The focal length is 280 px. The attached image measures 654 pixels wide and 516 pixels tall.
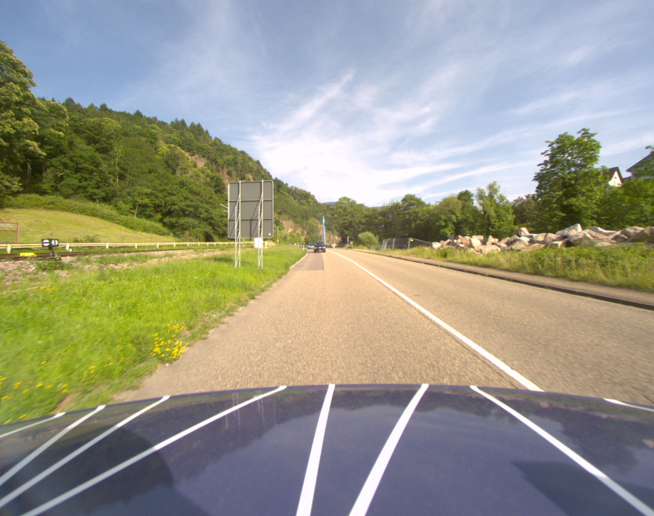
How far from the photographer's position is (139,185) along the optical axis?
196 ft

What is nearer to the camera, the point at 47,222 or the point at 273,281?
the point at 273,281

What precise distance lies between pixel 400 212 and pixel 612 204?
132 ft

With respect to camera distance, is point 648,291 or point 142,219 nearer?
point 648,291

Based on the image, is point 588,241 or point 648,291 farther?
point 588,241

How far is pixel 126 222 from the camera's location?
4986 centimetres

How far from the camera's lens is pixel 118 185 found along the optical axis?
56127 millimetres

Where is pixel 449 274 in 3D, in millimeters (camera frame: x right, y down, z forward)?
(5995, 798, 13298)

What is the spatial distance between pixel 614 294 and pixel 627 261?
2.04 metres

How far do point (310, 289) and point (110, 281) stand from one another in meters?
6.13

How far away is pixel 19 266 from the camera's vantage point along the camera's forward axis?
9.19 m

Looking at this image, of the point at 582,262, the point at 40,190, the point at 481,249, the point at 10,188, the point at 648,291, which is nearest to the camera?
the point at 648,291

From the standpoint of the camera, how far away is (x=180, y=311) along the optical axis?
591 cm

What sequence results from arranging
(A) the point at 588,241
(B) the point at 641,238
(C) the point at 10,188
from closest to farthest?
(B) the point at 641,238, (A) the point at 588,241, (C) the point at 10,188

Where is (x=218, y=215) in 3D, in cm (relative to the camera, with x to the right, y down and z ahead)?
(-2283, -912, 5862)

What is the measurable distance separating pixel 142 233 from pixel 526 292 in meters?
55.9

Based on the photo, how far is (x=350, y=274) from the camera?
1485 centimetres

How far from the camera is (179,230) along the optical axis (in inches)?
2196

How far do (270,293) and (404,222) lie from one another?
56.6 metres

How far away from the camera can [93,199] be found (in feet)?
190

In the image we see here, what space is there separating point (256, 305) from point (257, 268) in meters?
7.33

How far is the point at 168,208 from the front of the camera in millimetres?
60268

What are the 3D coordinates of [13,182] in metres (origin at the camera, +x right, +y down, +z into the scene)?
(-46.92, -11.36, 41.89)
